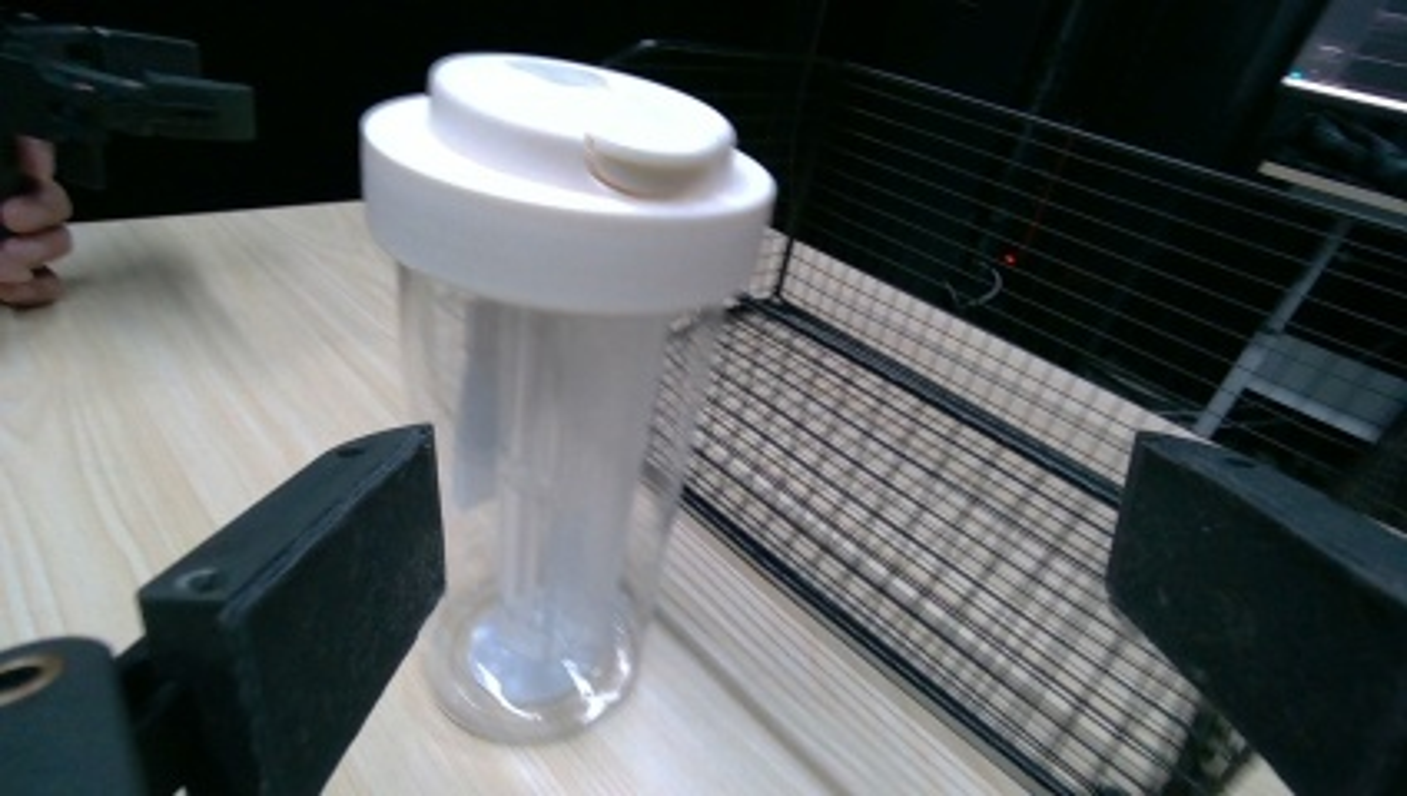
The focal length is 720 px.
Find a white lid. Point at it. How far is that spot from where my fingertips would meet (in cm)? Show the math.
Where the fingertips would meet: at (759, 440), depth ≈ 11.2 cm
White lid: at (565, 190), depth ≈ 12.4 cm
Ahead = object depth - fingertip depth = 12.4 - 11.2 = 1.2 cm
Right of the fingertips ≈ -3.2 cm
Down from the fingertips ≈ -4.2 cm
Distance = sqrt(ahead^2 + right^2 + down^2) = sqrt(1.2^2 + (-3.2)^2 + (-4.2)^2) = 5.4 cm
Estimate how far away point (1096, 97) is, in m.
1.495
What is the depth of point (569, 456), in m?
0.155
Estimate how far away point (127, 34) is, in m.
0.366
